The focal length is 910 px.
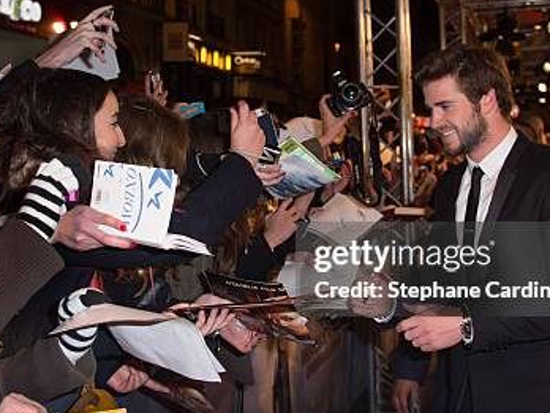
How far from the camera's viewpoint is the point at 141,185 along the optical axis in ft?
6.46

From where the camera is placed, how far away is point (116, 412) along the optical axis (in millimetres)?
1624

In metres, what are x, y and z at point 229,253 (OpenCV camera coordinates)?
(-0.17, 0.18, 3.44)

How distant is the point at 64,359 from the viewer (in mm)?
1804

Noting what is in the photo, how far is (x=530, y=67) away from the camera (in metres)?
26.8

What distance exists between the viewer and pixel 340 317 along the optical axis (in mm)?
3773

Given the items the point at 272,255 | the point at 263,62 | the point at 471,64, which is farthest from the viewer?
the point at 263,62

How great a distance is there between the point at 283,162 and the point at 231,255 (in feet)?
1.83

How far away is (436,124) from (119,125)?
43.0 inches

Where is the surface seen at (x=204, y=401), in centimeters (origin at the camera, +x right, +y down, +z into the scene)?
(-21, 58, 272)

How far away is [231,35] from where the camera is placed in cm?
2639

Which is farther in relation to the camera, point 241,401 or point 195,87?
point 195,87

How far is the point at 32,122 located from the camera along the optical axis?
2.37m

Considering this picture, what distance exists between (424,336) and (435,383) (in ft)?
1.58

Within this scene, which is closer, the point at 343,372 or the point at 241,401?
the point at 241,401

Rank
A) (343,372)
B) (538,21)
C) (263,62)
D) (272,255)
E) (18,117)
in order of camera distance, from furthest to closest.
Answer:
(263,62)
(538,21)
(343,372)
(272,255)
(18,117)

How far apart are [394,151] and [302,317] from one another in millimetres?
6135

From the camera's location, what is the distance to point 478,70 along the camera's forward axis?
3.08 metres

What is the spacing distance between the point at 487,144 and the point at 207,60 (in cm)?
2105

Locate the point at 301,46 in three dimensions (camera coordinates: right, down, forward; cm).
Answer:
(93, -572, 3242)

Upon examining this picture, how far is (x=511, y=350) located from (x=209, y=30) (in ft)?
73.6

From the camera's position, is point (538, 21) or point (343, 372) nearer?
point (343, 372)

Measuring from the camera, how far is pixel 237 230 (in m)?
3.45
